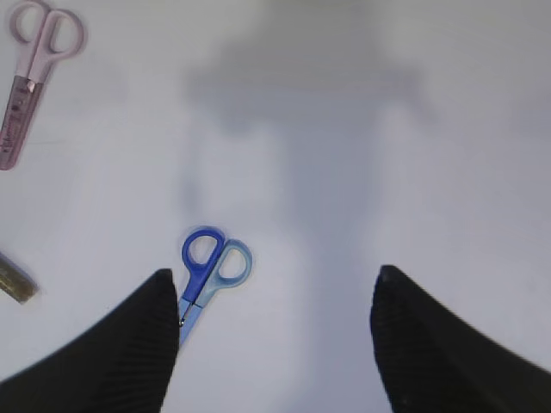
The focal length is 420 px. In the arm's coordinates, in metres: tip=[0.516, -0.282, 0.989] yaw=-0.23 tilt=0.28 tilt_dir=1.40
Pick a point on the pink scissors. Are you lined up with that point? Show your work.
Pink scissors: at (37, 53)
Spot straight below the gripper: (273, 185)
Offset right in the image ≈ -0.168 m
Offset up in the image ≈ 0.096 m
Image right, in the arm's axes = (cos(yaw), sin(yaw)) = (cos(-0.23), sin(-0.23)) = (0.974, -0.228)
Image up, in the arm's axes = (-sin(yaw), cos(yaw)) = (0.228, 0.974)
Move = offset right · image right + offset up · image up = -0.168 · (0.974, -0.228) + 0.096 · (0.228, 0.974) = (-0.142, 0.132) m
Goal = tip + move = (0.516, -0.282) + (-0.142, 0.132) = (0.374, -0.150) m
Length of the move = √((-0.142)² + 0.132²) = 0.194 m
Lined up (within 0.02 m)? 0.194 ≥ 0.02, so no
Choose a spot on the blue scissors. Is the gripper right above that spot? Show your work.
Blue scissors: at (205, 281)
Spot straight below the gripper: (273, 185)
Offset right in the image ≈ -0.051 m
Offset up in the image ≈ -0.071 m
Image right, in the arm's axes = (cos(yaw), sin(yaw)) = (cos(-0.23), sin(-0.23)) = (0.974, -0.228)
Image up, in the arm's axes = (-sin(yaw), cos(yaw)) = (0.228, 0.974)
Move = offset right · image right + offset up · image up = -0.051 · (0.974, -0.228) + (-0.071) · (0.228, 0.974) = (-0.066, -0.058) m
Goal = tip + move = (0.516, -0.282) + (-0.066, -0.058) = (0.450, -0.340) m
Length of the move = √((-0.066)² + (-0.058)²) = 0.088 m
Lined up (within 0.02 m)? 0.088 ≥ 0.02, so no
